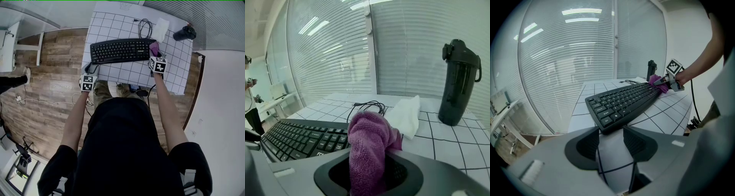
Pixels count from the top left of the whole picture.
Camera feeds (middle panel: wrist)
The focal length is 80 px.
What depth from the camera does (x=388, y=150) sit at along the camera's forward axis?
0.262ft

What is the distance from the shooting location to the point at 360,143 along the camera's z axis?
61 millimetres

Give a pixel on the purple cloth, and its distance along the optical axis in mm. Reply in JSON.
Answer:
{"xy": [369, 133], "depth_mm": 69}

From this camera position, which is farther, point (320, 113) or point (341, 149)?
point (320, 113)

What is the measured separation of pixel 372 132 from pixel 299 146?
0.167m

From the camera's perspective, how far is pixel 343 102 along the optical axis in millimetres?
372

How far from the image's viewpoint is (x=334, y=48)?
477 mm

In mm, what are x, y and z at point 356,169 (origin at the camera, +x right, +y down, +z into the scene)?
(-10, 61, 50)

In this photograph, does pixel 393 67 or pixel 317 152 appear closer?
pixel 317 152

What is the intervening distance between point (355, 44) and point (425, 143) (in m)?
0.538

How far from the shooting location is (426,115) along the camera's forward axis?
0.668 ft

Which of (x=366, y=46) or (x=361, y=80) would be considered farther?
(x=361, y=80)

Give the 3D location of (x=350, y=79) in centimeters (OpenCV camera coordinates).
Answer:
(-11.3, -12.4, 51.8)

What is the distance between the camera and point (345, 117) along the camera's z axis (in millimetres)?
247

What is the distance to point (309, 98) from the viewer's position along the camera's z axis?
840 millimetres

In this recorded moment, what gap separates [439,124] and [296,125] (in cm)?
41.4

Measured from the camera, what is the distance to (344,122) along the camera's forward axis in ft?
0.734

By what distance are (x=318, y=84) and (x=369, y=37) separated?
0.594 meters
